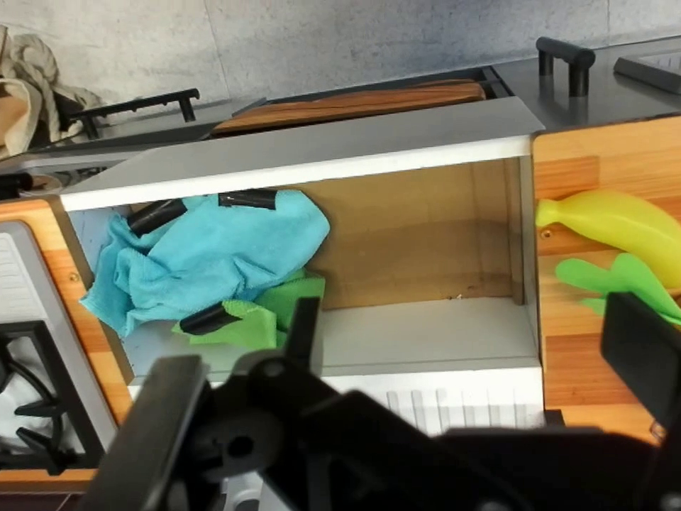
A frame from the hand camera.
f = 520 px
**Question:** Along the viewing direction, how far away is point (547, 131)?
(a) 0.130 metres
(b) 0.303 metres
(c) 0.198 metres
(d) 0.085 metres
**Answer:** (b)

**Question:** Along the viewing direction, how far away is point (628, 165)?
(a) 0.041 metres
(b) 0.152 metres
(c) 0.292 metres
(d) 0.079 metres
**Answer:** (c)

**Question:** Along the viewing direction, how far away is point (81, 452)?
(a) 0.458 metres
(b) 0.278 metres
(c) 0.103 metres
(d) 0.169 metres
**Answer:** (a)

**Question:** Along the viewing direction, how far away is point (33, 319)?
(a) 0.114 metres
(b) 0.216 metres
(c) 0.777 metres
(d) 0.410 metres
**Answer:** (d)

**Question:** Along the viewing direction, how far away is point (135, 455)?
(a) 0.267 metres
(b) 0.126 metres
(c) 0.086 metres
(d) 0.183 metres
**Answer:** (c)

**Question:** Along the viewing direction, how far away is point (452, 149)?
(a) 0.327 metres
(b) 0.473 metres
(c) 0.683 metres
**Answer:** (a)

